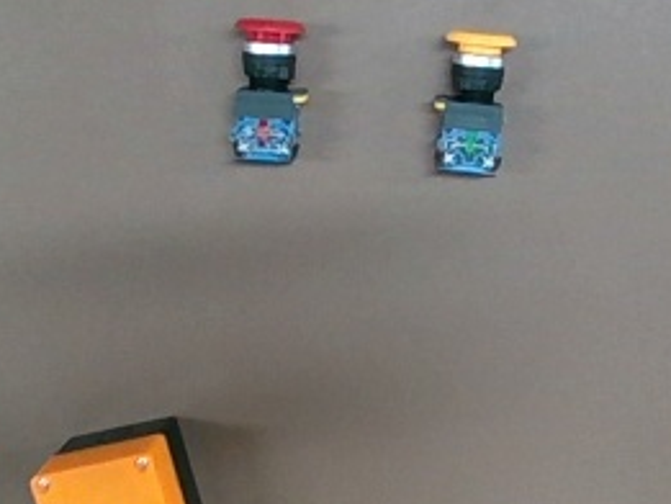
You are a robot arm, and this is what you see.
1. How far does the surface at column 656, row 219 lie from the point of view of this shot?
The distance between the lens and the surface at column 656, row 219 is 57.5 centimeters.
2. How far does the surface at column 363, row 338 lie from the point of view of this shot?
The distance between the lens and the surface at column 363, row 338 is 60.4 centimeters.
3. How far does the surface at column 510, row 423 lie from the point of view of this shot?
The distance between the lens and the surface at column 510, row 423 is 60.7 centimeters.
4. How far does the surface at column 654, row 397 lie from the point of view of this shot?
The distance between the lens and the surface at column 654, row 397 is 59.5 centimeters.
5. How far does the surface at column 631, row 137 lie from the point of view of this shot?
The distance between the lens and the surface at column 631, row 137 is 56.7 centimeters.
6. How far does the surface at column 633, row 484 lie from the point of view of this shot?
The distance between the lens and the surface at column 633, row 484 is 60.8 centimeters.
